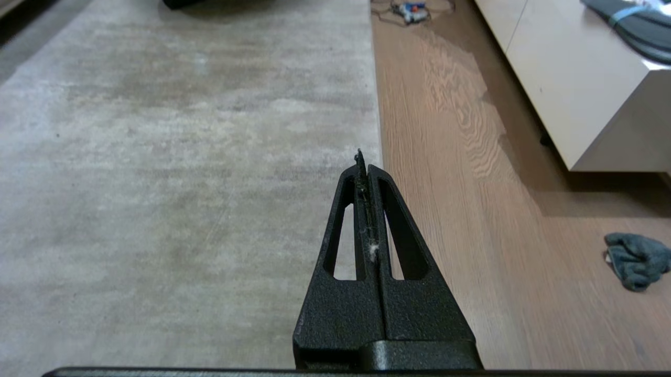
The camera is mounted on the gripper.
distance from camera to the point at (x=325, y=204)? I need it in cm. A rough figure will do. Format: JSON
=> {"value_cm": 93}
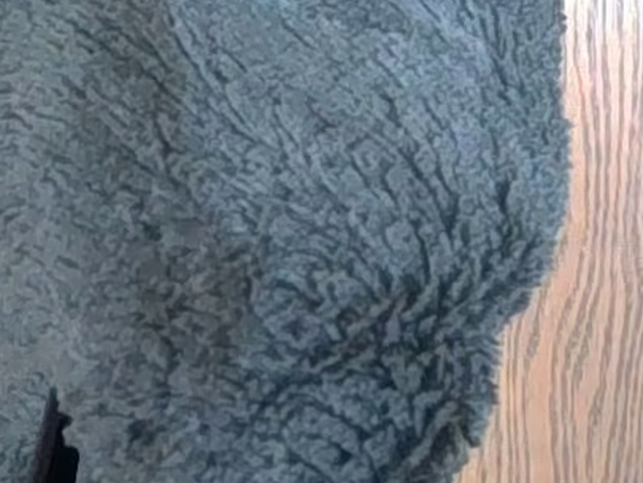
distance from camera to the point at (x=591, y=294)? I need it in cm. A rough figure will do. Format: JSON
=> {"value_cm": 51}
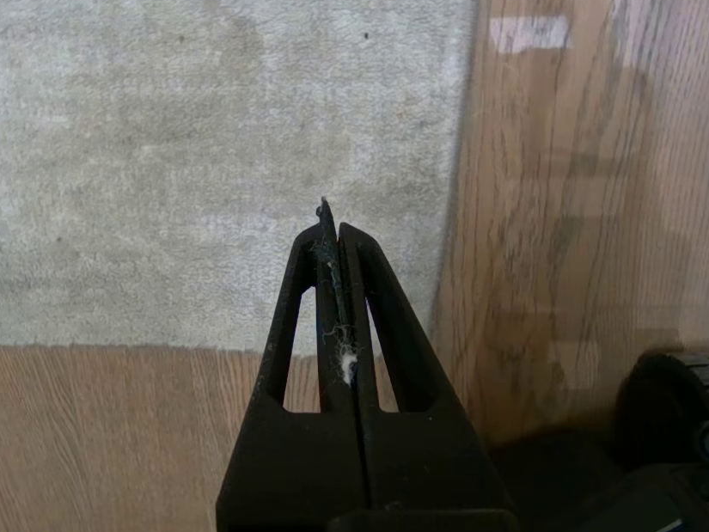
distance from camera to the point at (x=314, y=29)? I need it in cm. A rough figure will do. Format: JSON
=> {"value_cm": 42}
